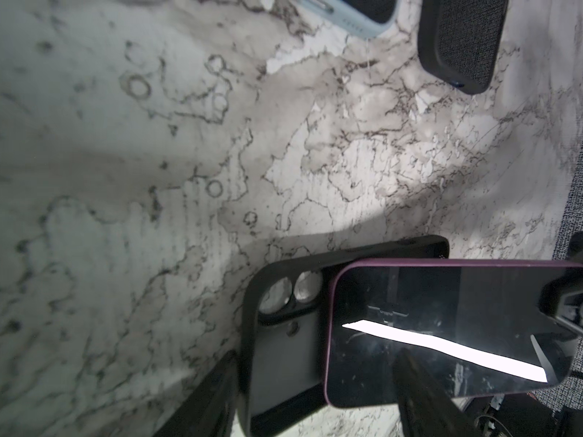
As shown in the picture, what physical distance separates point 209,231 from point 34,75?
5.1 centimetres

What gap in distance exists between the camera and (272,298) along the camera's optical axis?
3.92 inches

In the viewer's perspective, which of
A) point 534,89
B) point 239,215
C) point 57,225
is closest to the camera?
point 57,225

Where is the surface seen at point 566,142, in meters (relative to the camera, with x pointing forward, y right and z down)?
(0.329, 0.412, -0.107)

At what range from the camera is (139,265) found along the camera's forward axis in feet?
0.250

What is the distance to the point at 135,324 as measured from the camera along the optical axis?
0.257 ft

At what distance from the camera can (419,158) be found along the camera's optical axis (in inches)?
5.52

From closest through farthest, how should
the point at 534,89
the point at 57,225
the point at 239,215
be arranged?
1. the point at 57,225
2. the point at 239,215
3. the point at 534,89

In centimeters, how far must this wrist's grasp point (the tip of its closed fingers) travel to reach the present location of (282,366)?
1.9

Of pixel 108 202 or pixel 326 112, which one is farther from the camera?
pixel 326 112

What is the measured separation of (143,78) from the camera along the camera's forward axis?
0.069 m

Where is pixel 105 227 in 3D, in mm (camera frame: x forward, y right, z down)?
(71, -50, 2)

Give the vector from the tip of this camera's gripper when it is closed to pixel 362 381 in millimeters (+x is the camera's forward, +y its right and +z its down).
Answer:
(21, 26, 21)

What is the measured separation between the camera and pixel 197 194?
0.081 metres

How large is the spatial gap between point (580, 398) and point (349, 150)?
0.765 m

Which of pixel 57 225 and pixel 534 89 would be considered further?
pixel 534 89

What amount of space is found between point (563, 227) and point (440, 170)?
57.0 centimetres

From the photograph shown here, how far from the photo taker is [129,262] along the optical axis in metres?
0.075

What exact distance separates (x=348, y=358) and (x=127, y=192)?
106 millimetres

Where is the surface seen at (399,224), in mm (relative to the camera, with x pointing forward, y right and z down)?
(141, 65, 3)

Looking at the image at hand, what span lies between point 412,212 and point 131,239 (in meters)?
0.141

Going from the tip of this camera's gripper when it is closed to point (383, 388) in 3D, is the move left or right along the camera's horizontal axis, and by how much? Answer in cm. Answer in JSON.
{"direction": "right", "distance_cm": 3.9}

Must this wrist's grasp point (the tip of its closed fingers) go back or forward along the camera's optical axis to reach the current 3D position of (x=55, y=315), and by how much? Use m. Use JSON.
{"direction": "back", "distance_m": 0.024}

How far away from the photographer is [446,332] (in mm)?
119

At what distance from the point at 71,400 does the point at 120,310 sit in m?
0.026

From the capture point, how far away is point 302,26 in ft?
0.291

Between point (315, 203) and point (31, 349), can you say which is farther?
point (315, 203)
